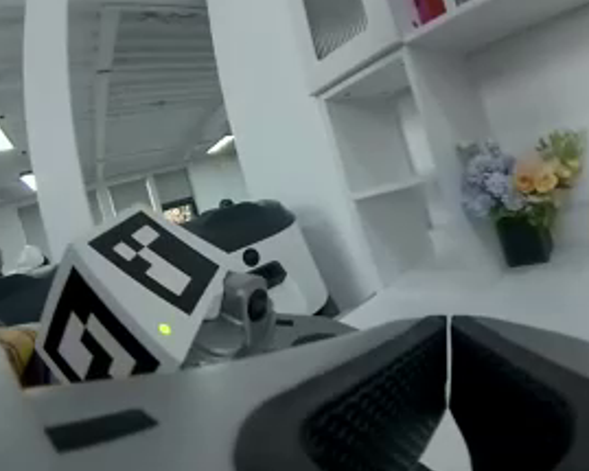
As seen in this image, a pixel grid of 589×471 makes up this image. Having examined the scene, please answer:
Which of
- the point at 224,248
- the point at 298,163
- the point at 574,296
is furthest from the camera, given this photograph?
the point at 298,163

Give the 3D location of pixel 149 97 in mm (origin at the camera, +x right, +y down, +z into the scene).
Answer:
(-1593, -1316, 3515)

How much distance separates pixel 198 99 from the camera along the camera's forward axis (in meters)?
3.927

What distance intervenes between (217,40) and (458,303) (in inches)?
68.35

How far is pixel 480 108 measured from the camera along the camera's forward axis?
23.88 inches

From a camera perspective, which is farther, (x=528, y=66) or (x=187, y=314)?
(x=528, y=66)

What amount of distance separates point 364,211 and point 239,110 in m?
1.128

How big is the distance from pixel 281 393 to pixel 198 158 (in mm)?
6202

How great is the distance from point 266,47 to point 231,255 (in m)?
0.837

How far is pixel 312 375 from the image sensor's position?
0.085 meters

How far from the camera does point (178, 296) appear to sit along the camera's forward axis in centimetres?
17.0

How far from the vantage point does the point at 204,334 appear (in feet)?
0.623

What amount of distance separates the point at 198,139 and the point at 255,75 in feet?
13.436

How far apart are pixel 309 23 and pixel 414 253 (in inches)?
24.50

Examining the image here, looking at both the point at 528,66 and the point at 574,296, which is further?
the point at 528,66

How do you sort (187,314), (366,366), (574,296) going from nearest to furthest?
(366,366) < (187,314) < (574,296)

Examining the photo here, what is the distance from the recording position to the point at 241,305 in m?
0.182

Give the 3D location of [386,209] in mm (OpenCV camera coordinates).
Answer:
(216, -59, 796)

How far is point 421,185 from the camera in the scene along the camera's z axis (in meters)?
0.860

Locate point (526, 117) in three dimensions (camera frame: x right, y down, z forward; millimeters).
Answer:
(468, -237, 540)

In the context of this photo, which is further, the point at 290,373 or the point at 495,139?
the point at 495,139

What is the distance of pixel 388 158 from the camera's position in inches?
32.04

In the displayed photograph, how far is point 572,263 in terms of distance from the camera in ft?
1.568
